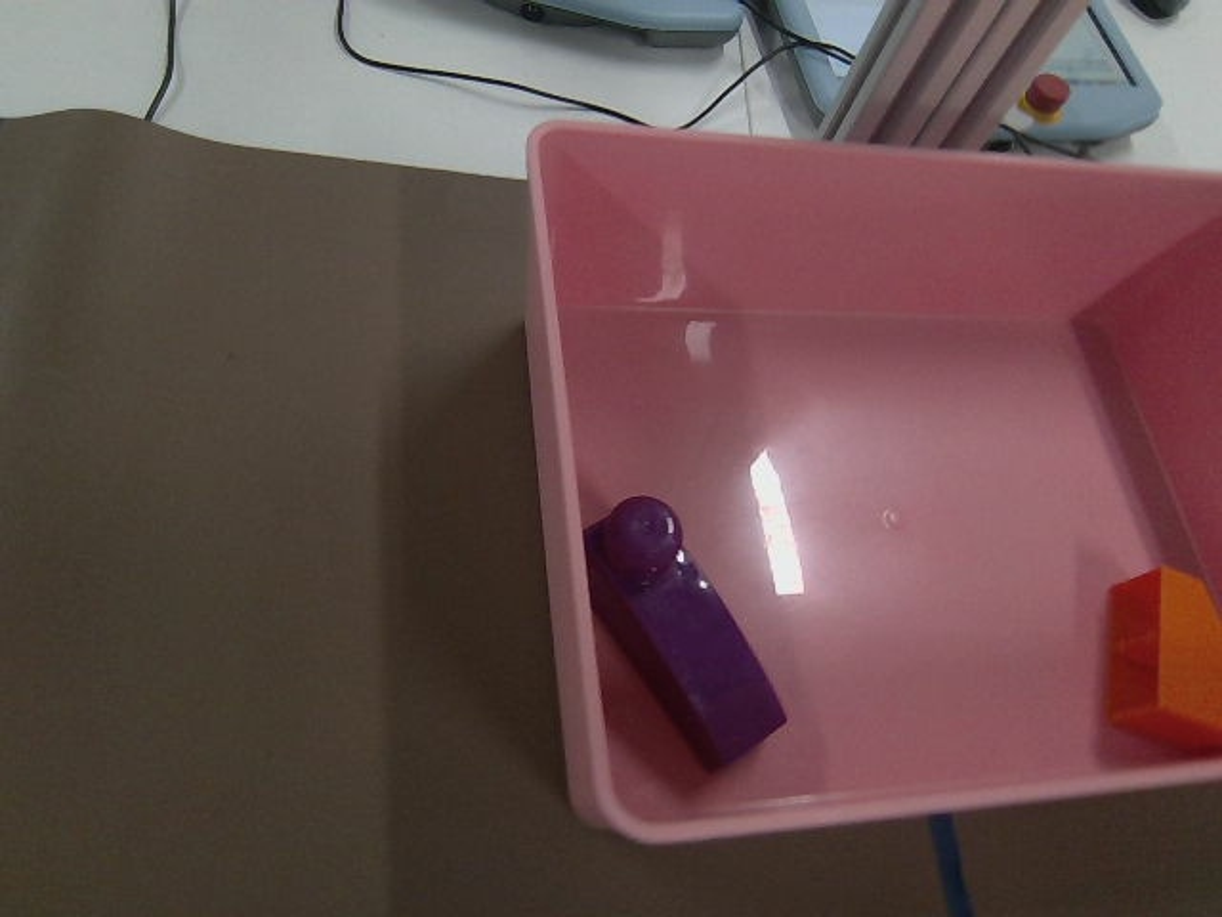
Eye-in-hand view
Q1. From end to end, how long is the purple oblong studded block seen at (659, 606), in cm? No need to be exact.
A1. 9 centimetres.

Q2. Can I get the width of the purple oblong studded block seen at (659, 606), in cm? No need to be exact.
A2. 4 centimetres.

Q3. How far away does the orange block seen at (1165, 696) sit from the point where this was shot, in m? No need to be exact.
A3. 0.34 metres.

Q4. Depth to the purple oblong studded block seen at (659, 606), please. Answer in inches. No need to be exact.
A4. 12 inches.

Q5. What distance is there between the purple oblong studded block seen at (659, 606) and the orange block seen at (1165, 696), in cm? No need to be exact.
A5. 20 centimetres.

